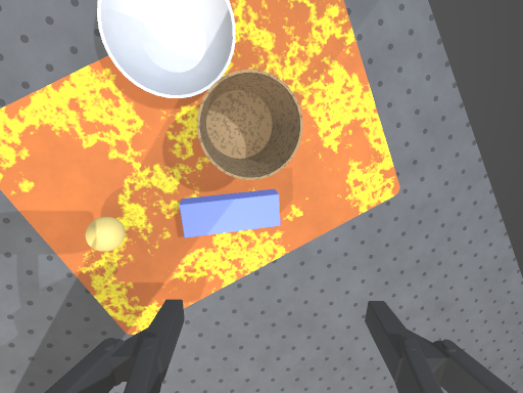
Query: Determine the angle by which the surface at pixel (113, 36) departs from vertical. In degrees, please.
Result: 31
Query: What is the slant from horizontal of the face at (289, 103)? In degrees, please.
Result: 89
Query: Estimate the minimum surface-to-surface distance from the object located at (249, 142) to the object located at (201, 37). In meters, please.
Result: 0.006
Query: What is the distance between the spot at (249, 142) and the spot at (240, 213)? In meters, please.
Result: 0.086
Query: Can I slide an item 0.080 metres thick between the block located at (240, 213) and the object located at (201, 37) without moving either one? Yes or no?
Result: Yes
